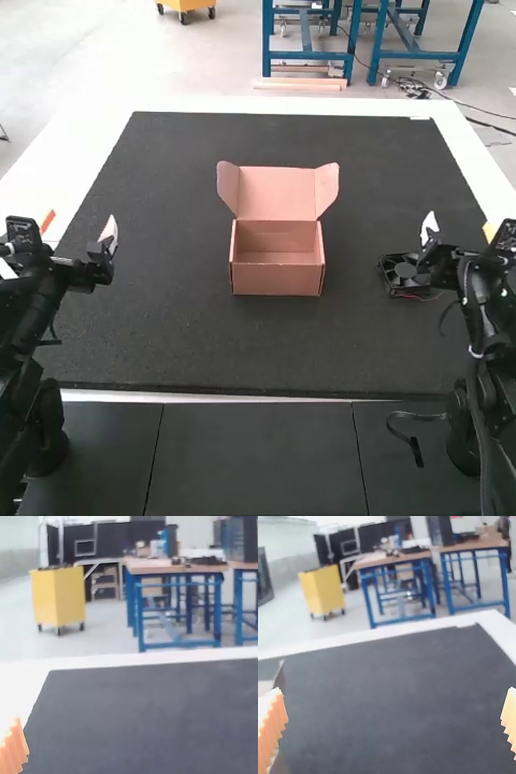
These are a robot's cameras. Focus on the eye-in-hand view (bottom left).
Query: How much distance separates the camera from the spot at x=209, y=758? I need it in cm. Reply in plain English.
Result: The depth of the spot at x=209, y=758 is 53.8 cm.
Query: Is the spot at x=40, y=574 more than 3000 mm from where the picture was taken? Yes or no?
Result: yes
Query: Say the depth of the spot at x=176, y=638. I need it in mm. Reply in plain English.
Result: The estimated depth of the spot at x=176, y=638 from the camera is 3804 mm.
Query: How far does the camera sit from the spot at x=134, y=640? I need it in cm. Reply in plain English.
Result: Relative to the camera, the spot at x=134, y=640 sits at a depth of 427.7 cm.
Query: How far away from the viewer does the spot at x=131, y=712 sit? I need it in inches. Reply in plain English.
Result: The depth of the spot at x=131, y=712 is 28.3 in.
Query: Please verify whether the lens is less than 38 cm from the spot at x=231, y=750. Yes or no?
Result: no
